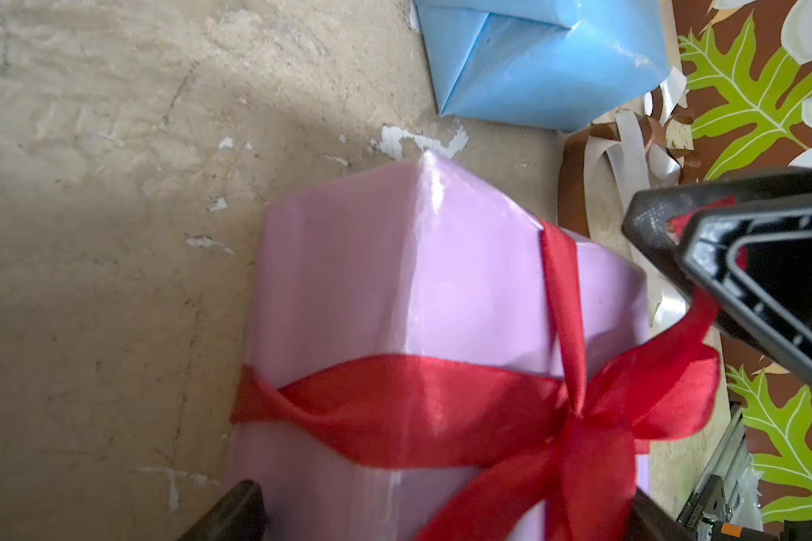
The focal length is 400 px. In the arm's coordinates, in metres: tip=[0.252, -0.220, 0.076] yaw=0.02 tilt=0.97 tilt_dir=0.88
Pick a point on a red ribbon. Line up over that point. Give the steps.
Red ribbon: at (698, 310)
Spot straight below the gripper: (441, 504)
Gap right in the image ≈ 0.072 m
Gap up in the image ≈ 0.047 m
Image right, in the arm's axes = (cos(yaw), sin(yaw)) = (cos(0.02), sin(0.02)) = (1.000, 0.020)
Image up, in the arm's axes = (-sin(yaw), cos(yaw)) = (-0.020, 1.000)
Move = gap right × image right + gap up × image up = 0.072 × (1.000, 0.020) + 0.047 × (-0.020, 1.000) = (0.071, 0.048) m
Target = tip + move = (0.252, -0.220) + (0.071, 0.048) = (0.323, -0.172) m
Distance to move = √(0.071² + 0.048²) = 0.086 m
Already lined up (within 0.02 m)? 0.086 ≥ 0.02, so no
